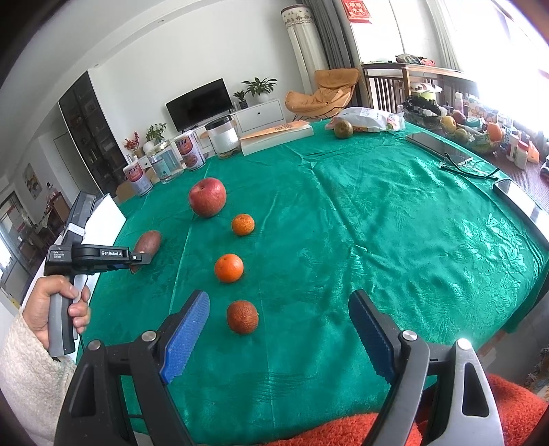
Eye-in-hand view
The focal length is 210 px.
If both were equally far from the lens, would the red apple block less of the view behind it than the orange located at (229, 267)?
no

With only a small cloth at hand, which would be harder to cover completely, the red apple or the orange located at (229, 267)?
the red apple

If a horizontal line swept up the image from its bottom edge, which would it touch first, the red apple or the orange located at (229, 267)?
the orange

